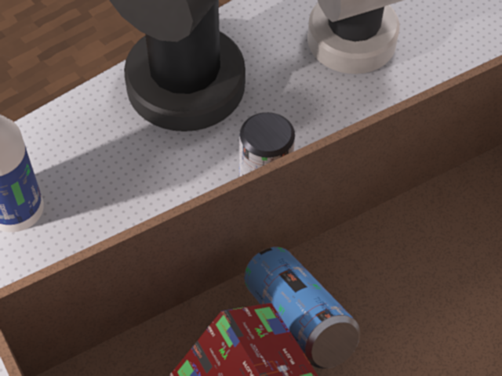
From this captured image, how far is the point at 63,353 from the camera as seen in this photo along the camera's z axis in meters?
0.92

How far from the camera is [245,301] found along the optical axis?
38.04 inches

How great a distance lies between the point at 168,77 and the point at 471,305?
1.313 feet

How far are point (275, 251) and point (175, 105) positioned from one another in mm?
240

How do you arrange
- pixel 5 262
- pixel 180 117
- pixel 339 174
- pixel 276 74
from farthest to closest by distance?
1. pixel 276 74
2. pixel 180 117
3. pixel 5 262
4. pixel 339 174

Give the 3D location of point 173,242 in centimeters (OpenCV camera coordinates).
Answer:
(-6.9, 4.9, 85.9)

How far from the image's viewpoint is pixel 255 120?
92.5 centimetres

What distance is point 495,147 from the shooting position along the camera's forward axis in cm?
107.1

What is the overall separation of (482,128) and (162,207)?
1.142 ft

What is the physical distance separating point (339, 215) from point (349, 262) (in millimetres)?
50

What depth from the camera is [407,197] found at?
103.4 centimetres

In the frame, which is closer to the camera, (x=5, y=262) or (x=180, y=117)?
(x=5, y=262)

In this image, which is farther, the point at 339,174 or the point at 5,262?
the point at 5,262

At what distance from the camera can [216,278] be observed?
0.96 m

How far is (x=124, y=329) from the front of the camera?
94.3 centimetres

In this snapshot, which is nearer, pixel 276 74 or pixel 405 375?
pixel 405 375

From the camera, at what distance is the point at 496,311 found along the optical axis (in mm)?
963

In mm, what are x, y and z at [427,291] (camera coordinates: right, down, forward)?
(179, 105, 974)

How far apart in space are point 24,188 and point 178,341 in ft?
0.71

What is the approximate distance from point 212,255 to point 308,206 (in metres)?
0.11

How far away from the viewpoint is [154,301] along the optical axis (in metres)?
0.93

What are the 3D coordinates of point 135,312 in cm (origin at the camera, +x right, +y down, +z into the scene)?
(-11.1, 11.9, 92.6)

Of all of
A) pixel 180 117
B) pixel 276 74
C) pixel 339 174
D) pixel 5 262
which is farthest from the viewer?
pixel 276 74
